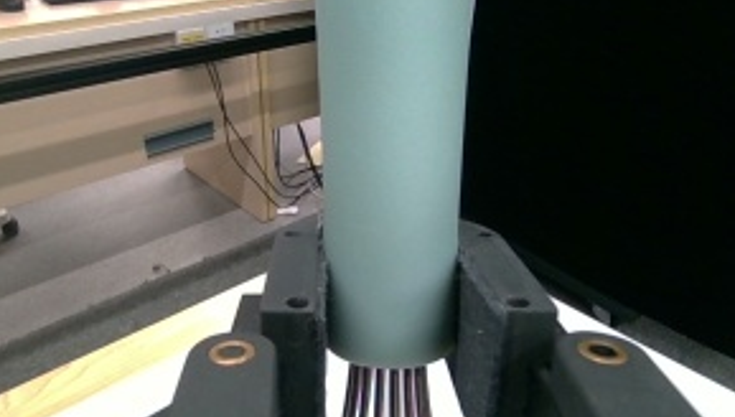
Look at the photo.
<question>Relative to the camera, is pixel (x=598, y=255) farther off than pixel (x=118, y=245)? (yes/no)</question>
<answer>No</answer>
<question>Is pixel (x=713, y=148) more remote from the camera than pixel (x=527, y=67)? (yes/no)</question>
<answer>No</answer>
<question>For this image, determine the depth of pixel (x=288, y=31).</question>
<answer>1.33 metres</answer>
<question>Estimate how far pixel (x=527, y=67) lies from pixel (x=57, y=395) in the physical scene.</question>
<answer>1.11 metres</answer>
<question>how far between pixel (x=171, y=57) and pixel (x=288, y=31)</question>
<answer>0.31 metres</answer>
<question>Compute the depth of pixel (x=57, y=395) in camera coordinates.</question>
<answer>0.47 metres</answer>
